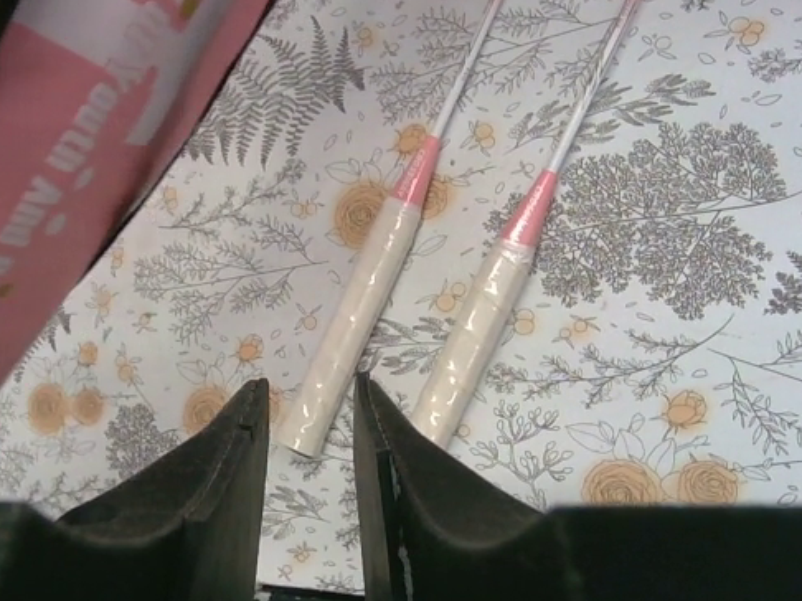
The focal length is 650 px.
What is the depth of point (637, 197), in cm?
35.6
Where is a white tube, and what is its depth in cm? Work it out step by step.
Location: (500, 279)
Edge pixels: (451, 331), (494, 351)
Size in pixels = √((494 - 451)² + (351 - 331)²) = 47 px
True size ≈ 2.6 cm
Depth = focal length × true size / size in pixels = 650 × 2.6 / 47 = 36.0 cm
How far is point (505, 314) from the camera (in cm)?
36.0
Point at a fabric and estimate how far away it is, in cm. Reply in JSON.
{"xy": [669, 362], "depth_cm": 34.1}
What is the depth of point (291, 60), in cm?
45.1
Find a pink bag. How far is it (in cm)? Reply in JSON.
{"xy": [141, 5], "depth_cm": 23.0}
